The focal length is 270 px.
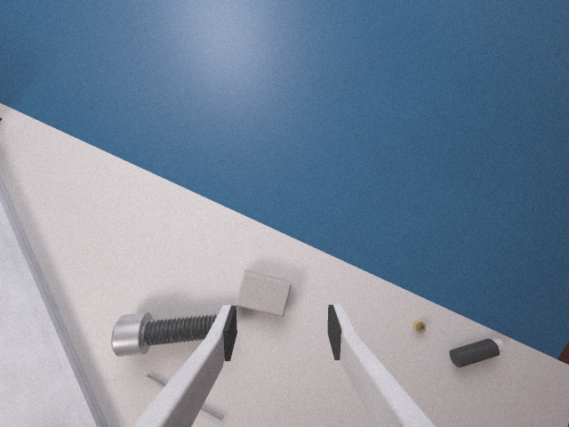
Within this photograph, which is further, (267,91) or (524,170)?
(524,170)

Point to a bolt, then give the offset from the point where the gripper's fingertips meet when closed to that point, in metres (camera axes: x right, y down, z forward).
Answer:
[150, 332], offset (-0.103, 0.040, 0.075)

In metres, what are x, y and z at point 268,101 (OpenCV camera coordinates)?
(-0.015, -0.105, 0.253)

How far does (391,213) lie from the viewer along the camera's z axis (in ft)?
0.852

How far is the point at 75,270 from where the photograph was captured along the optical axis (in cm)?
22.7

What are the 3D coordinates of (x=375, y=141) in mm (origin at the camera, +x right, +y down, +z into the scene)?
(89, -70, 262)

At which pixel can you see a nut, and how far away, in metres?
[420, 328], 0.254 metres

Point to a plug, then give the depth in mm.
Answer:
(476, 352), 247 mm

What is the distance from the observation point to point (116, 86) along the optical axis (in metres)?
0.239

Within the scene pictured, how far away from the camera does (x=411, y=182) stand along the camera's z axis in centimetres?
26.3

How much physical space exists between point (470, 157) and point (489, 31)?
13.6 centimetres

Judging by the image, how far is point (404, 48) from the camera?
27.0 centimetres

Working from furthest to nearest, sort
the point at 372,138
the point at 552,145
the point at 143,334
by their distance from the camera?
the point at 552,145 > the point at 372,138 > the point at 143,334

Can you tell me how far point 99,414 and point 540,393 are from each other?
0.409m

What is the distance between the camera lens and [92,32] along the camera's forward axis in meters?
0.239

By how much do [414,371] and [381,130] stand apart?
0.233 metres

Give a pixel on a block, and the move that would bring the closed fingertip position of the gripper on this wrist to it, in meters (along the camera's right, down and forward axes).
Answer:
(263, 293), offset (-0.017, 0.015, 0.094)

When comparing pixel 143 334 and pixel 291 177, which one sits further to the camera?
pixel 291 177

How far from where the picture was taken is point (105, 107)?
237 mm

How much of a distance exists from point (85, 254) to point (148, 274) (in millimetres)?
55

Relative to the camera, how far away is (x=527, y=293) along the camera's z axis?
0.270m
